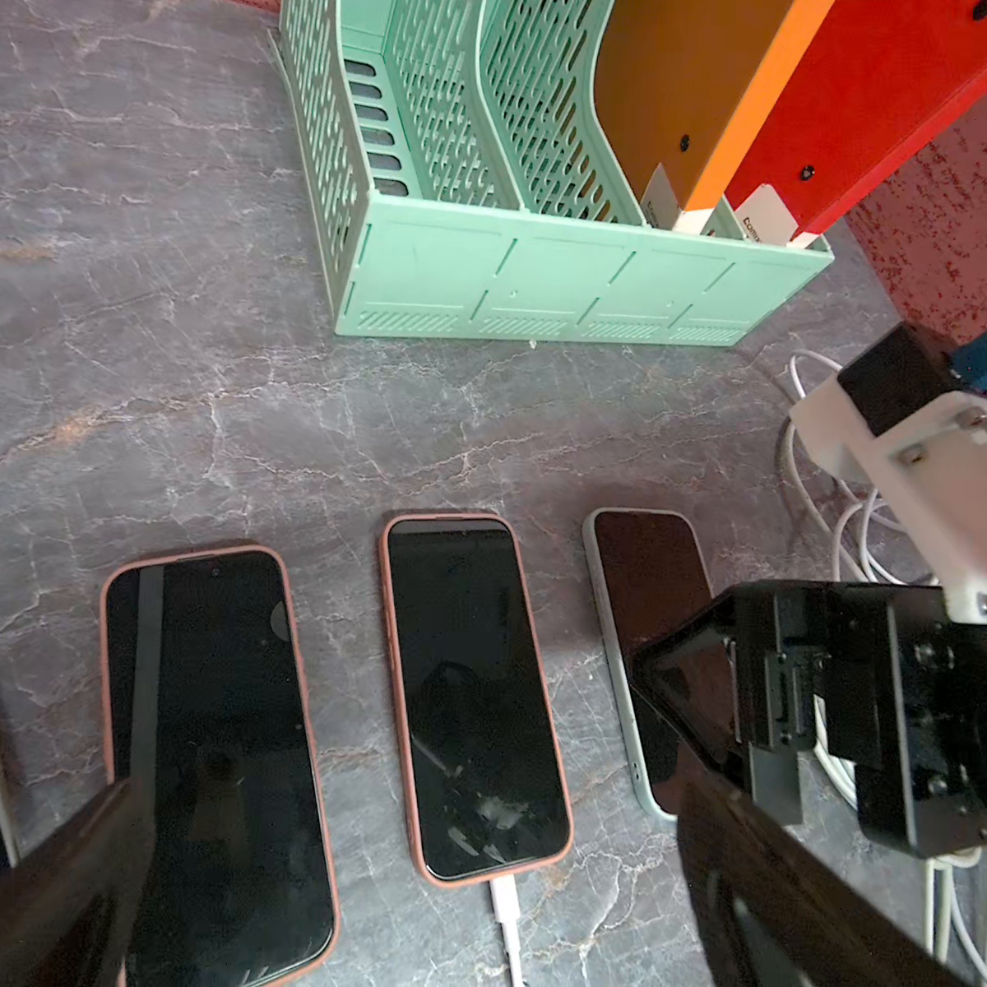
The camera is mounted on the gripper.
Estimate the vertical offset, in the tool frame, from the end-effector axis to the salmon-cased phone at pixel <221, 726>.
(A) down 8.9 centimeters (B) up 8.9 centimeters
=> A
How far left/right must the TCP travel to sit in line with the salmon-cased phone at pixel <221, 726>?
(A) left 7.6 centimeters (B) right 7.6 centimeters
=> A
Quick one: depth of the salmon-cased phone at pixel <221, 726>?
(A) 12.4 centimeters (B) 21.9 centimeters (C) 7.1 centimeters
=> B
